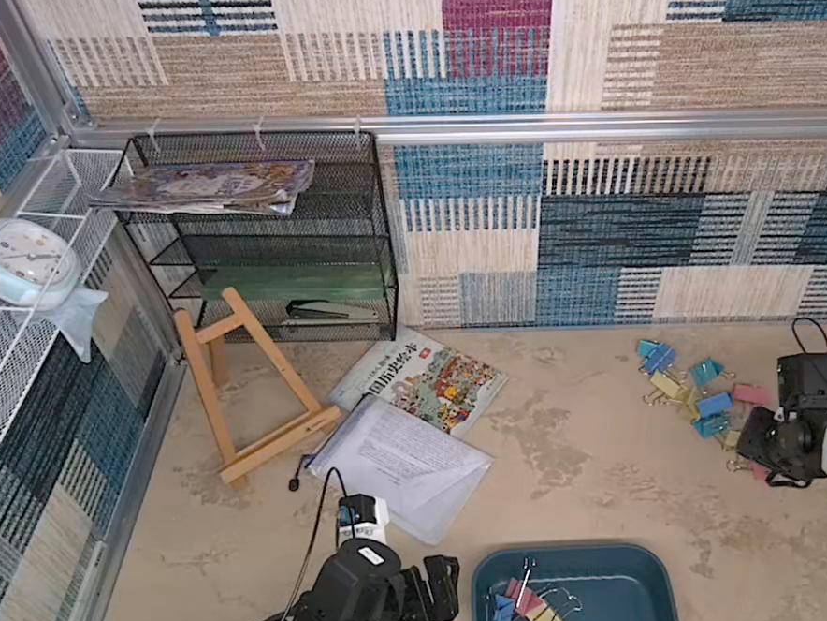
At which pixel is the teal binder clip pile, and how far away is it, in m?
(708, 369), 1.112 m
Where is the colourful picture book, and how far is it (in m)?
(449, 387), 1.139 m
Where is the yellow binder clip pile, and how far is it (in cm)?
(666, 385), 114.0 cm
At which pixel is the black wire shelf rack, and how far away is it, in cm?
(329, 258), 113.9 cm
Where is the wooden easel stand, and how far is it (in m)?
(319, 419), 1.050 m
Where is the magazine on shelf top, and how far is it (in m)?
(256, 187), 0.887 m
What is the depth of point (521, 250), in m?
1.143
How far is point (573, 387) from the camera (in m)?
1.145
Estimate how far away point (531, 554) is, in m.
0.903
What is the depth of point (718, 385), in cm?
114.4
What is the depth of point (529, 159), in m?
1.019
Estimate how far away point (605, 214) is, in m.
1.098
